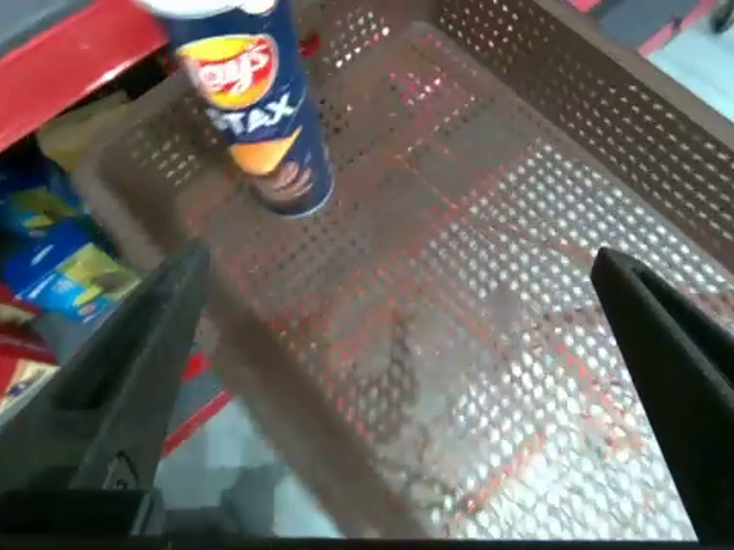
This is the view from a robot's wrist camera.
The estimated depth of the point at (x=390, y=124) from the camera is 438 mm.
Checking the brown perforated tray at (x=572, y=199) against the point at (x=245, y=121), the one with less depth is the point at (x=245, y=121).
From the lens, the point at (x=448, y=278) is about 403 mm away.
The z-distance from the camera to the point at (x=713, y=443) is 79 mm.
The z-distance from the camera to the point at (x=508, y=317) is 395 mm.
